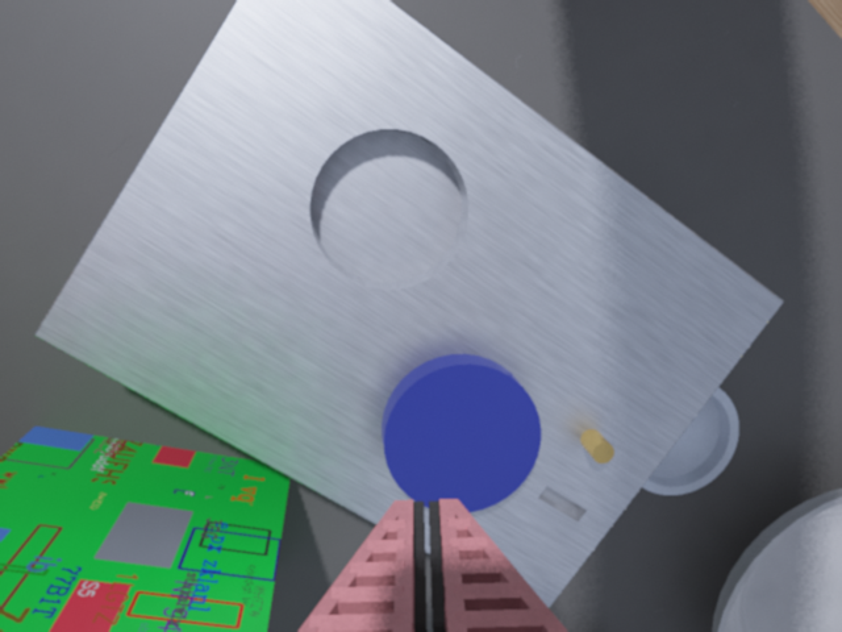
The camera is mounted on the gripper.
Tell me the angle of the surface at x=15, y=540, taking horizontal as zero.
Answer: approx. 90°
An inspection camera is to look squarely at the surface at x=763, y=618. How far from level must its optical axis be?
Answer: approx. 90°
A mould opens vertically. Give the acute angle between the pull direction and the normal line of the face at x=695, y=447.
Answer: approx. 0°
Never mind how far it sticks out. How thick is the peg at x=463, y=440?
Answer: approx. 0.05 metres
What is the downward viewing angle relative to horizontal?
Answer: approx. 75°
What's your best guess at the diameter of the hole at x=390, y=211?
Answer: approx. 0.05 metres
